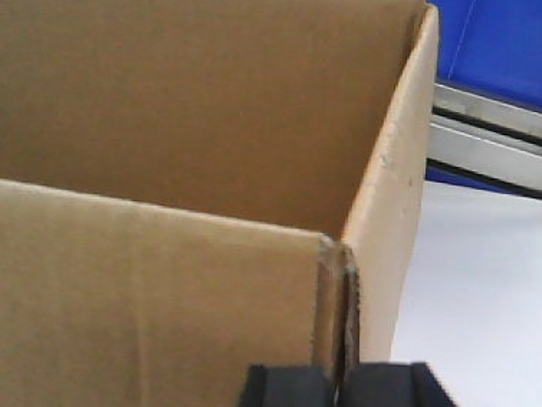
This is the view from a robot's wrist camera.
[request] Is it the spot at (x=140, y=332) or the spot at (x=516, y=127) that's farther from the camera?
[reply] the spot at (x=516, y=127)
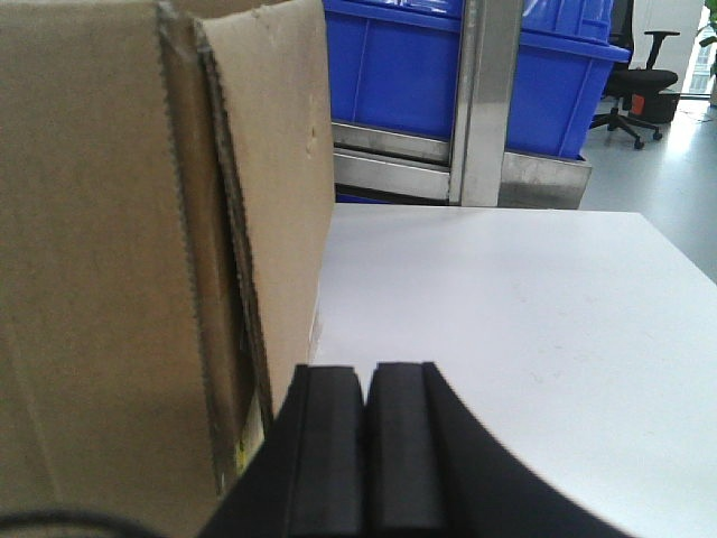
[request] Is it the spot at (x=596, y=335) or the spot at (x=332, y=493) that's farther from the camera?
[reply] the spot at (x=596, y=335)
